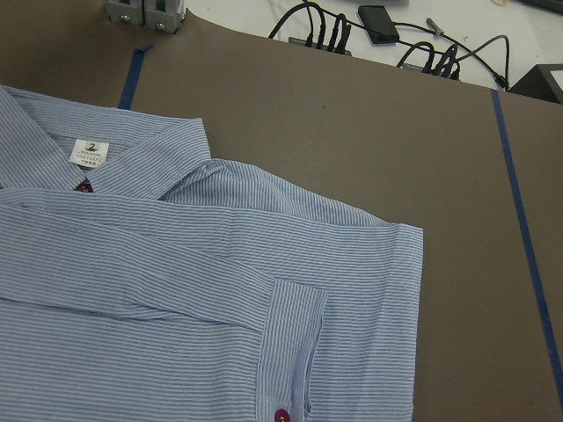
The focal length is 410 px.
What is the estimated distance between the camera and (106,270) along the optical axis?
0.959 ft

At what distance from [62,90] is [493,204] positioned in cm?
42.2

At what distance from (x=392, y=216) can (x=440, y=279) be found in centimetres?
7.0

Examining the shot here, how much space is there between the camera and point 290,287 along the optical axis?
1.066ft

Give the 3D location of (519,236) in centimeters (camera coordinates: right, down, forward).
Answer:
(23.8, 2.3, 40.9)

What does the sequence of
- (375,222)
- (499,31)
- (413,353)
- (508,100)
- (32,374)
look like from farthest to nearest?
(499,31), (508,100), (375,222), (413,353), (32,374)

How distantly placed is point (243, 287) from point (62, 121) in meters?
0.20

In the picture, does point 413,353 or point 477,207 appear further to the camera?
point 477,207

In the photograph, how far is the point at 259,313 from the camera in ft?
1.01

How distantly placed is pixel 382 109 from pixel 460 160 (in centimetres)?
9.9

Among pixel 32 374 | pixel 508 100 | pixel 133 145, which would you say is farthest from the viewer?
pixel 508 100

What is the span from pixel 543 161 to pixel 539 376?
0.24 m

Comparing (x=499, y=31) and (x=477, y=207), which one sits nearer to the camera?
(x=477, y=207)

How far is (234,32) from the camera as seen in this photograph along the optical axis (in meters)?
0.43

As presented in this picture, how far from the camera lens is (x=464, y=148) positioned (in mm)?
442

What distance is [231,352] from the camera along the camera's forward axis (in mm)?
288

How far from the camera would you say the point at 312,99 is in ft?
1.37

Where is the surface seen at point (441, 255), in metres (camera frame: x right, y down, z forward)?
(0.147, 0.039, 0.378)

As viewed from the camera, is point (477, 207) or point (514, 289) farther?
point (477, 207)

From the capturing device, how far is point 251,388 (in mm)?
274

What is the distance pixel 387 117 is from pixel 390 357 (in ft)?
0.80

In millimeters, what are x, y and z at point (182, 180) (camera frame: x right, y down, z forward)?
(-82, -27, 337)

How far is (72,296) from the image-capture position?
0.28 metres
